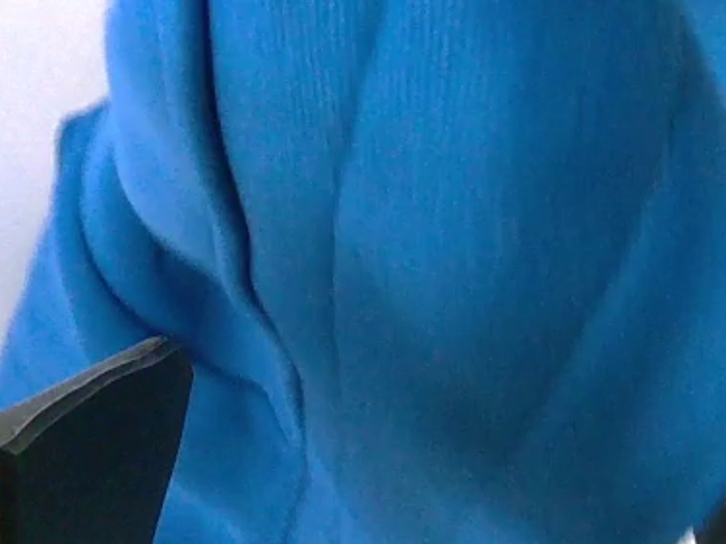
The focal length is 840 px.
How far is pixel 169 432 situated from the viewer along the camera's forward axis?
0.15 m

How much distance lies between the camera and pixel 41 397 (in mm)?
118

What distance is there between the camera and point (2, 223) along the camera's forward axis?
495 millimetres

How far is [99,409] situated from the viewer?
0.393 feet

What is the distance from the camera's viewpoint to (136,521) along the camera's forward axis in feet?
0.44

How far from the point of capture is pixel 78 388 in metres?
0.12
